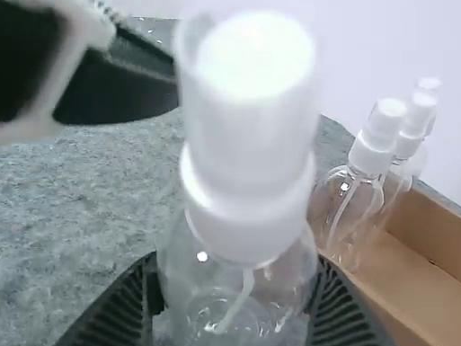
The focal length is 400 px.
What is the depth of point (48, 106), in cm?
11.0
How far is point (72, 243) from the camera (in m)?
0.277
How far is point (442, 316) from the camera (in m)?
0.327
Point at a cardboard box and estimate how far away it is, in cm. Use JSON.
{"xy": [444, 283], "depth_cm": 35.6}
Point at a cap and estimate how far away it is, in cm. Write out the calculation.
Location: (370, 155)
Edges: (363, 171), (395, 99)
Size in the image = sqrt((395 - 363)^2 + (171 - 99)^2) = 79 px
Physical size ≈ 5.1 cm
Distance from the camera = focal length * physical size / size in the image = 400 * 5.1 / 79 = 25.8 cm
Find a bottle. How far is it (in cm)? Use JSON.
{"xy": [348, 197], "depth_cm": 28.3}
